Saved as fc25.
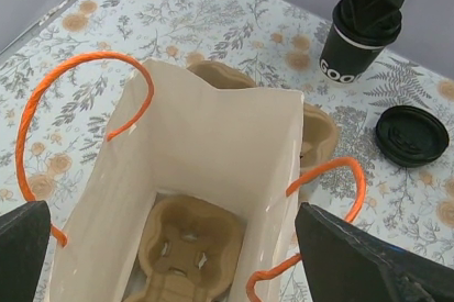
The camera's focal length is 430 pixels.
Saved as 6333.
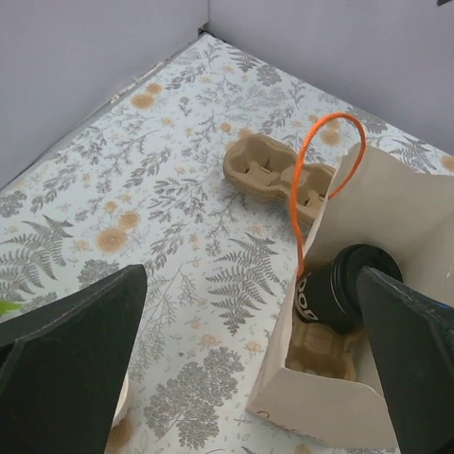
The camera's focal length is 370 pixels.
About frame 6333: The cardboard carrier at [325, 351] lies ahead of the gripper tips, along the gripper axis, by 9.2cm.
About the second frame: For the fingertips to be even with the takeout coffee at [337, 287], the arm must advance 12.4cm.
